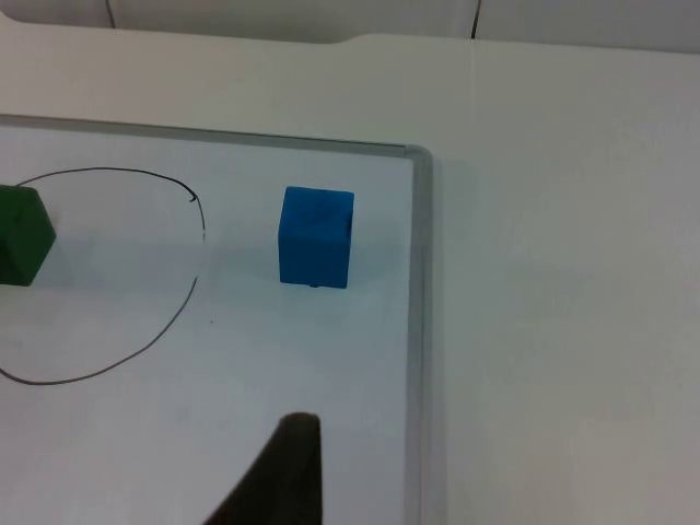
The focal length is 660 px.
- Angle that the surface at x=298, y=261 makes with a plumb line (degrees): 2
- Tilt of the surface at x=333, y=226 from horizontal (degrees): 3
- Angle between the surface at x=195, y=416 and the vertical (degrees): 89
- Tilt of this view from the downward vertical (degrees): 42
